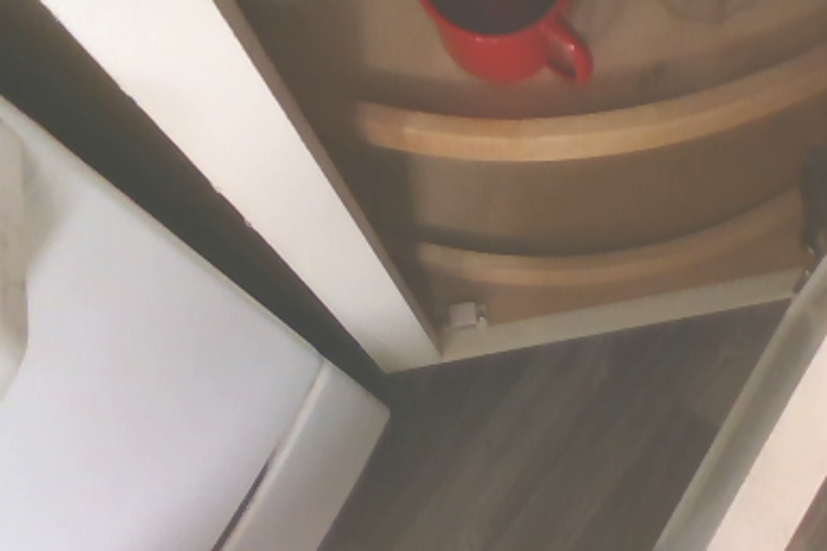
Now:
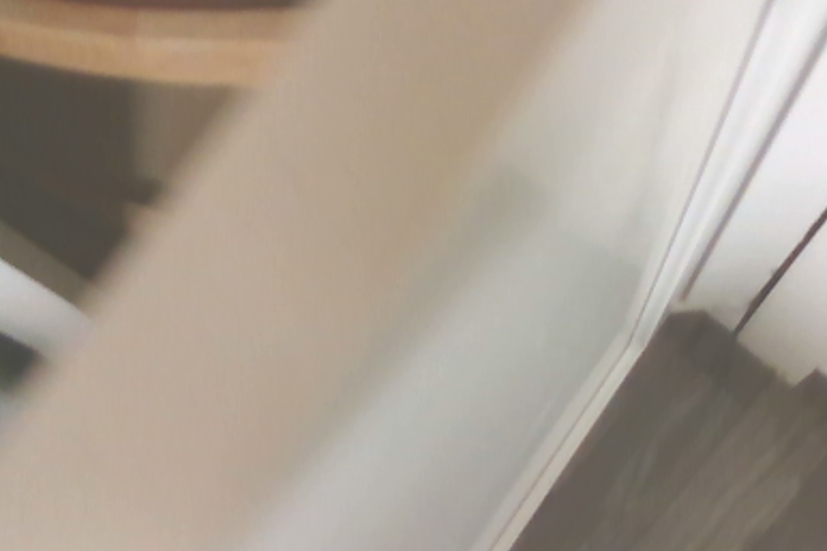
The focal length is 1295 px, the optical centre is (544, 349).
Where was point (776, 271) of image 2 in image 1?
out of view
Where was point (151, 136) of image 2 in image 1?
[427, 190]
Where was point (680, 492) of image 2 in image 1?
out of view
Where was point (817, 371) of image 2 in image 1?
out of view
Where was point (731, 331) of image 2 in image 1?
out of view
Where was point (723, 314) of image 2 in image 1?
out of view
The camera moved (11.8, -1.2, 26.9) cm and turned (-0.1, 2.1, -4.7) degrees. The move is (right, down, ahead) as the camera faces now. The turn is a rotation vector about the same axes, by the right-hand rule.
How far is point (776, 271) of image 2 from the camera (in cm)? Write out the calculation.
Same point in image 1: out of view, so can't triangulate
Estimated depth ~ 78.3 cm
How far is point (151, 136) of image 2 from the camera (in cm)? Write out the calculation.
Same point in image 1: (427, 190)
Lens distortion: small
Without the rotation = (427, 190) rotated by (0.1, -2.1, 4.7) degrees = (393, 176)
Disparity in x = 393 - 151 = 242 px
Pixels from centre = 393 - 544 = -151 px
Depth = (focal length * move right - pixels from centre * move ahead) / disparity = (1295 * 11.8 - (-151) * 26.9) / 242 = (15281 - (-4061.9)) / 242 = 19342.9 / 242 = 79.9 cm
